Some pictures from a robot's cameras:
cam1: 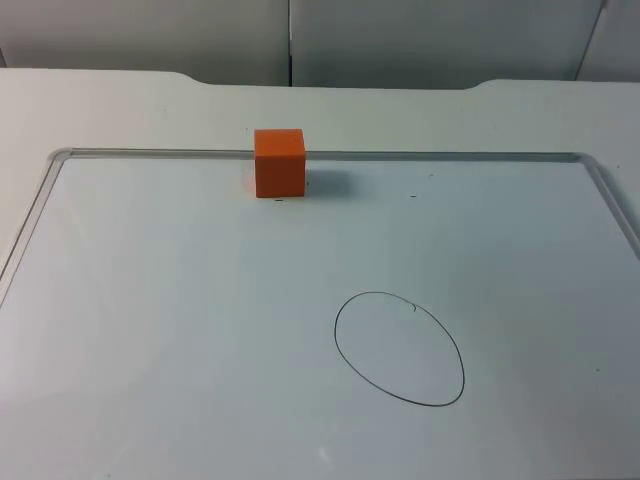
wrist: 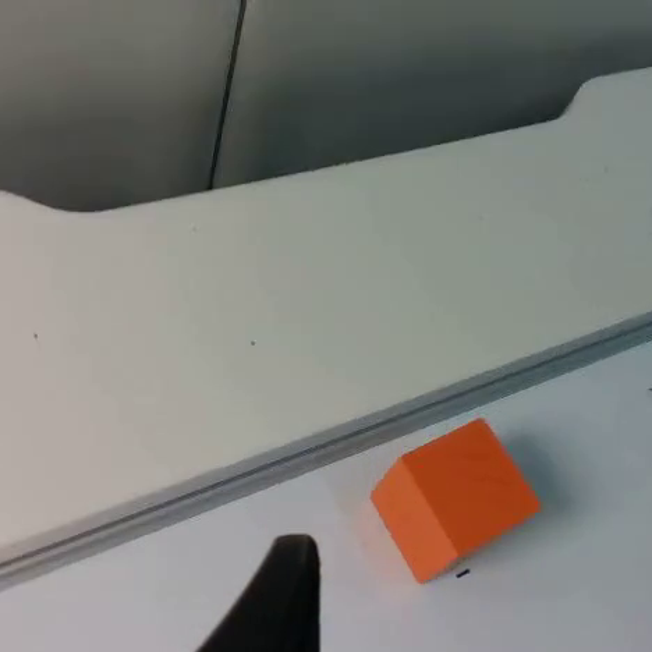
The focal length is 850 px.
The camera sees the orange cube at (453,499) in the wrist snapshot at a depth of 37.7 centimeters.
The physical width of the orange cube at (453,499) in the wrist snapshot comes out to 6.9 centimeters.
